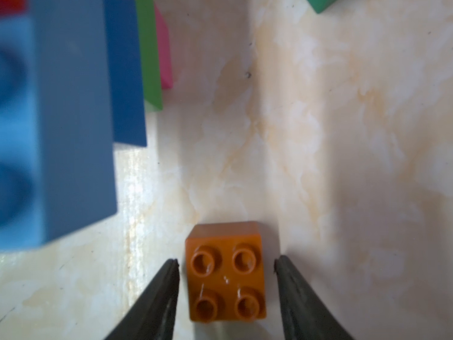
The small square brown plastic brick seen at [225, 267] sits 0.5 in from the gripper's fingertips.
